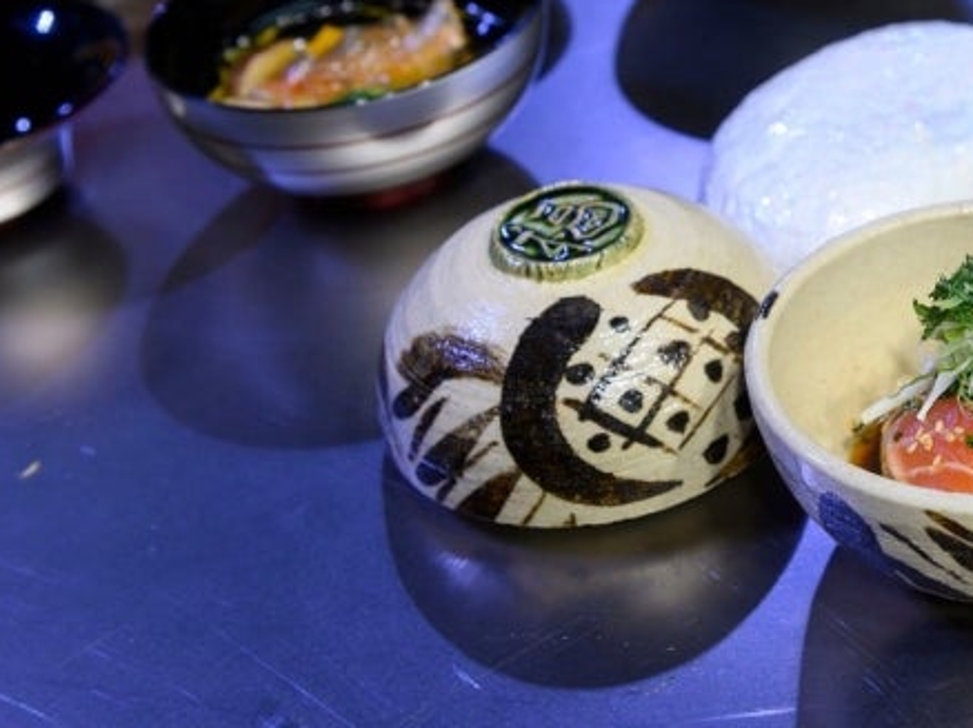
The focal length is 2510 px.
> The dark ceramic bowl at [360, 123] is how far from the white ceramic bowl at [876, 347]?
About 17.6 cm, straight-line.
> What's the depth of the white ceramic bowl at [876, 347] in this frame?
About 61.7 cm from the camera.
